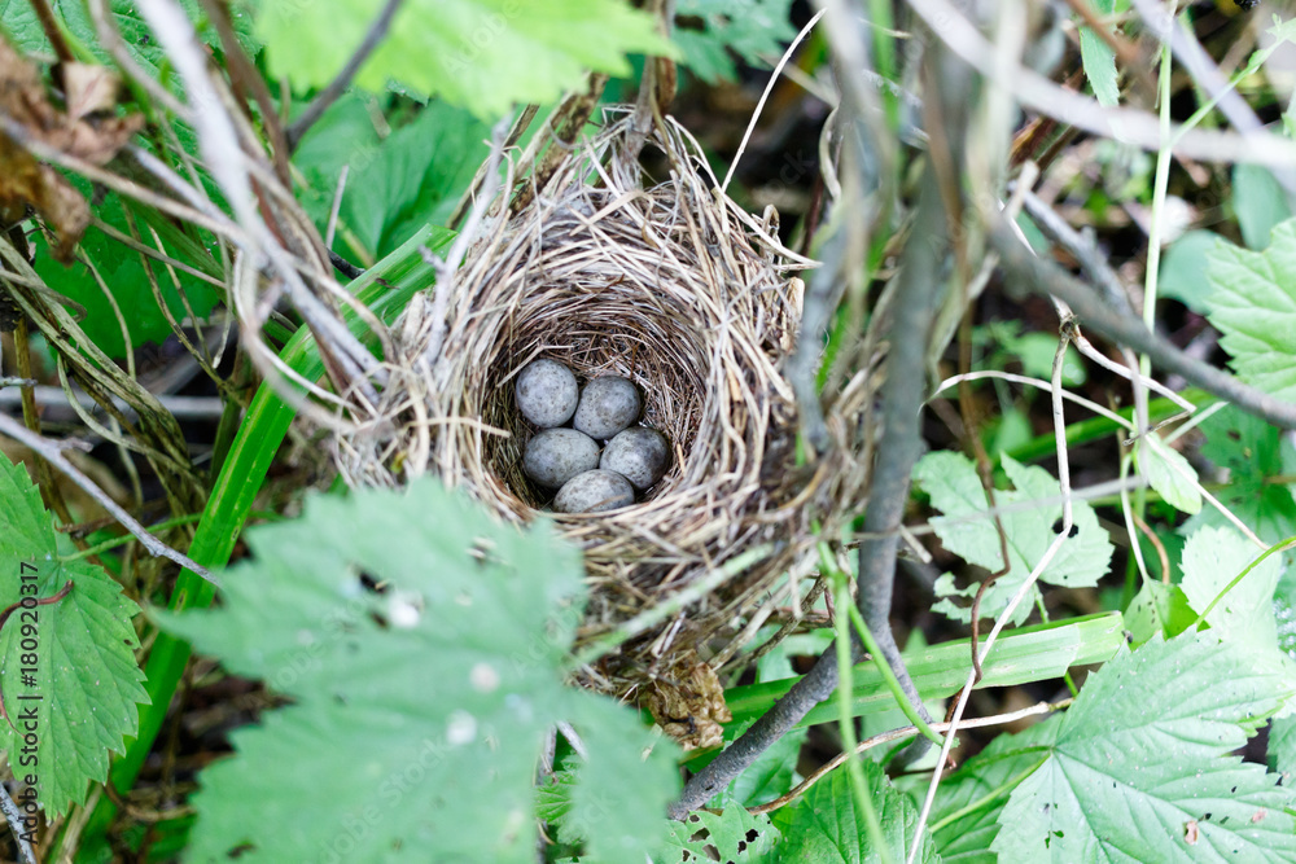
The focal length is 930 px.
Q1. Along its longest axis, how long is the mottled eggshell seen at 594,492?
A1. 2.0 centimetres

Q2. Edge to edge, how wide is the speckled egg seen at 559,456?
A2. 1.5 centimetres

Q3. So how long's the speckled egg seen at 559,456?
A3. 2.1 centimetres

Q4. distance the speckled egg seen at 559,456 and the mottled eggshell seen at 594,492
A4. 2.3 centimetres

